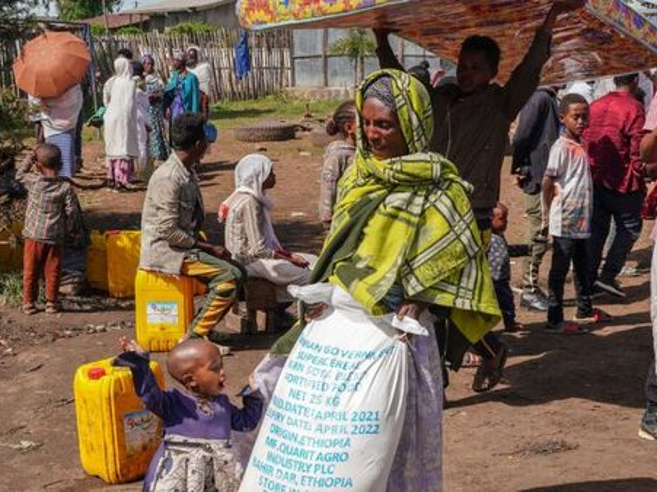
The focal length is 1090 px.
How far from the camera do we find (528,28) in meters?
6.08

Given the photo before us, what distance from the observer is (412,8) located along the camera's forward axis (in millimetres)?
5272

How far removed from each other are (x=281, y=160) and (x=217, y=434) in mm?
13374

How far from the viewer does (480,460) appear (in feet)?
18.0

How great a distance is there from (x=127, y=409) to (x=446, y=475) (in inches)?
64.1

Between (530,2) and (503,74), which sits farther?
(503,74)

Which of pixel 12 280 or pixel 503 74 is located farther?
pixel 12 280

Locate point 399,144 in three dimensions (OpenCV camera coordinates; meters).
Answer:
(0.26, -0.37, 4.00)

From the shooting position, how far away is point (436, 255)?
12.9 feet

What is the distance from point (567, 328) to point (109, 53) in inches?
874

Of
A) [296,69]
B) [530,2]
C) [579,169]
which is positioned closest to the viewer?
[530,2]

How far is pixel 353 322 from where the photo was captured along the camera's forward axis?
390 cm

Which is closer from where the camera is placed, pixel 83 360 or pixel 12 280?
pixel 83 360

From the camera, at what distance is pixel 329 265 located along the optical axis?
13.4ft

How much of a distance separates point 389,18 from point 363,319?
6.97ft

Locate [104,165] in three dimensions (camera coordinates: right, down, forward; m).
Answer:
(-3.60, -1.30, 17.36)

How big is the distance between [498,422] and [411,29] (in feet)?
7.39

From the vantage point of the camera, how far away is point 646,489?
16.3 ft

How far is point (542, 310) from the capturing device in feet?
28.8

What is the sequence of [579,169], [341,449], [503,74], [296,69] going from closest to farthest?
[341,449] → [503,74] → [579,169] → [296,69]

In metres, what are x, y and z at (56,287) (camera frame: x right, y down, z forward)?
(-2.22, 0.34, 8.83)

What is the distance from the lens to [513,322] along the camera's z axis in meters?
8.00

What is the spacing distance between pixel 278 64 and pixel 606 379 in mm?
23938
